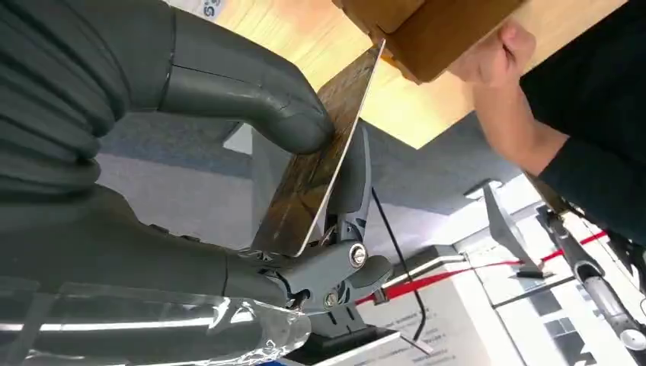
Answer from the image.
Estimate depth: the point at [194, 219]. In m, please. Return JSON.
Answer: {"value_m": 2.102}
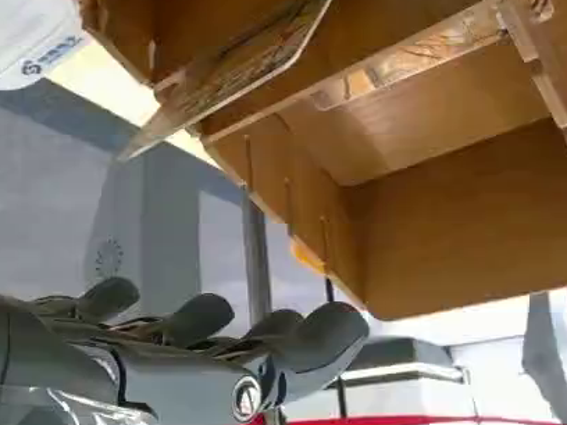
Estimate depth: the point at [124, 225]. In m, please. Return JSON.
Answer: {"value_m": 1.296}
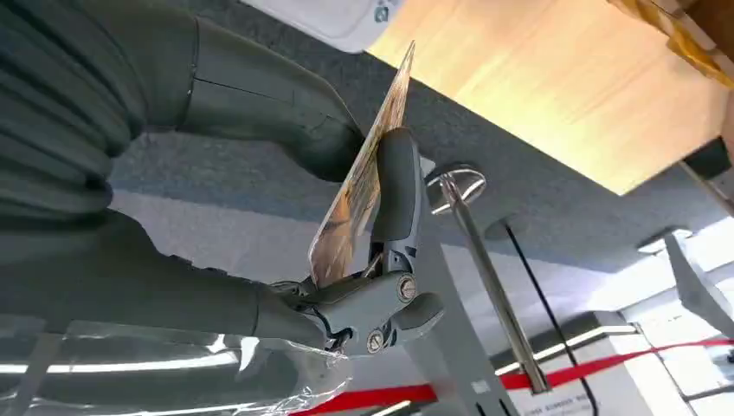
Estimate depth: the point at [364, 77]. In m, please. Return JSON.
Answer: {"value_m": 1.148}
